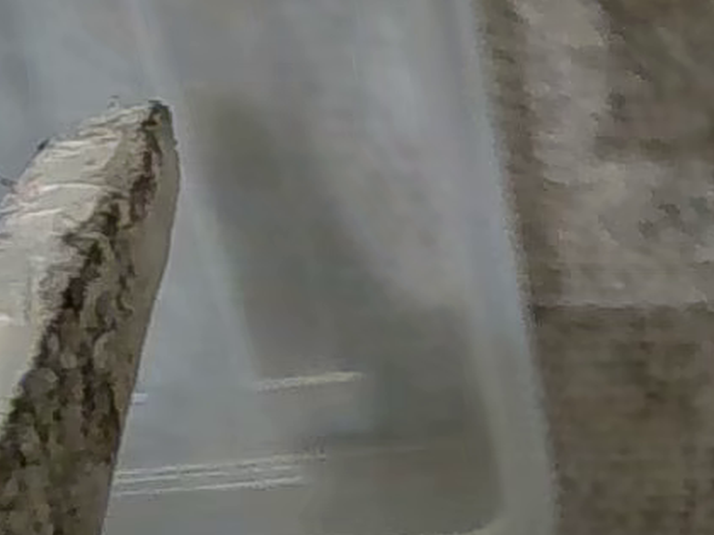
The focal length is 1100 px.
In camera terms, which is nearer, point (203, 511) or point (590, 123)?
point (590, 123)

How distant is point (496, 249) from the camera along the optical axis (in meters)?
0.141

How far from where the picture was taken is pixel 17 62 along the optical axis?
140 millimetres

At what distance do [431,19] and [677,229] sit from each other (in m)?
0.041

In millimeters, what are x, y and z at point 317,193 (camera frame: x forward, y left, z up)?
(142, 5, 10)

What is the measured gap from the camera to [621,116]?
130 millimetres

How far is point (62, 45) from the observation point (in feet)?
0.454

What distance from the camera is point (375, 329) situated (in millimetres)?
149

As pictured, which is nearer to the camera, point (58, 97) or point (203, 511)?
point (58, 97)

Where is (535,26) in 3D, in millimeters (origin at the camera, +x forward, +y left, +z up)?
(126, -21, 28)

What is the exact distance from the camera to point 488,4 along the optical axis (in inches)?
4.97

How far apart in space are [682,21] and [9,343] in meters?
0.081

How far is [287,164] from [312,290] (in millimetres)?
18

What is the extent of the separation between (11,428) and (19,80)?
7.2 cm

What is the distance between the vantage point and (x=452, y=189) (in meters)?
0.138

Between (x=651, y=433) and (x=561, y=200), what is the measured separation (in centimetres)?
3.8

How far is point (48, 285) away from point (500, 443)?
0.261 feet

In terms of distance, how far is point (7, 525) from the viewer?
0.263ft

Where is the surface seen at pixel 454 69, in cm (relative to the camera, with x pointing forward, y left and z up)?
(13.0, -1.2, 2.4)

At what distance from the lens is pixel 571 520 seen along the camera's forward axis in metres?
0.159
